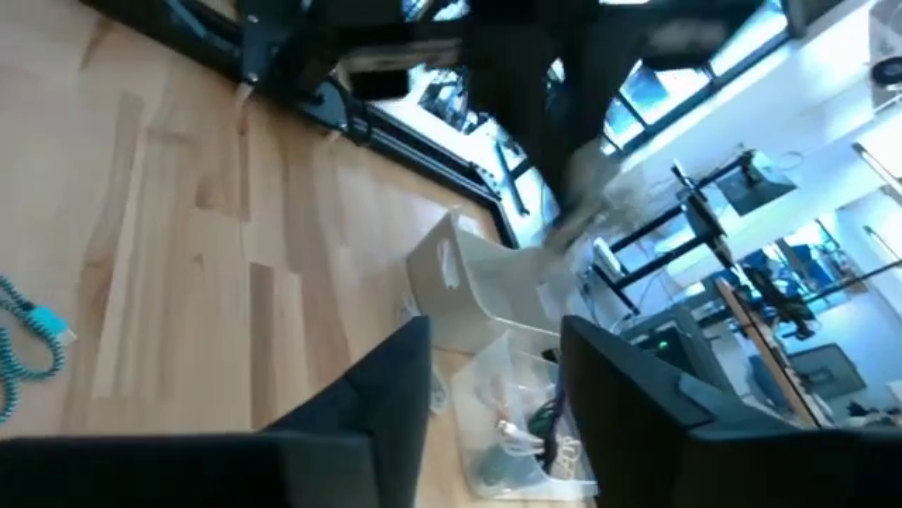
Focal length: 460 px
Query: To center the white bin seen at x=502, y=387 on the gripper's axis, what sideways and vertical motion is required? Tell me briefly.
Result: It's 27 millimetres to the right and 199 millimetres down.
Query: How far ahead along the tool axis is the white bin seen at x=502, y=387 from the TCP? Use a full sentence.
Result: The approach depth from the fingertips to the white bin seen at x=502, y=387 is about 245 millimetres.
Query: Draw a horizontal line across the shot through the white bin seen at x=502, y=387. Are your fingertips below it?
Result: No.
